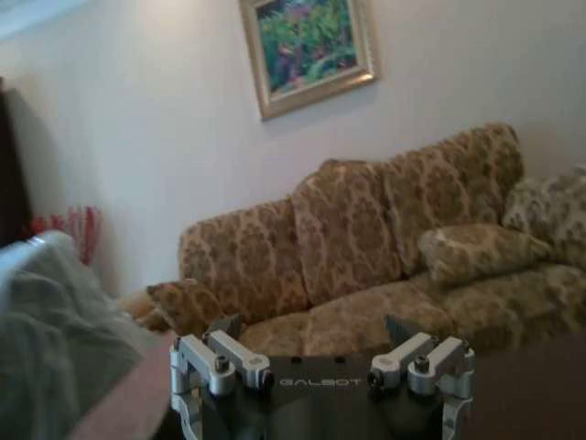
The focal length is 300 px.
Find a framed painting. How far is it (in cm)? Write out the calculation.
Position in the image: (309, 46)
Edge pixels: (251, 59), (371, 37)
Size in the image = √((371 - 251)² + (59 - 37)²) = 122 px
Actual size ≈ 79.0 cm
Depth = focal length · actual size / size in the image = 300 · 79.0 / 122 = 194.3 cm
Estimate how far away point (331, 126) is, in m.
1.981
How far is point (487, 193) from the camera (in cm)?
157.6
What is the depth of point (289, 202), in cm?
178.6
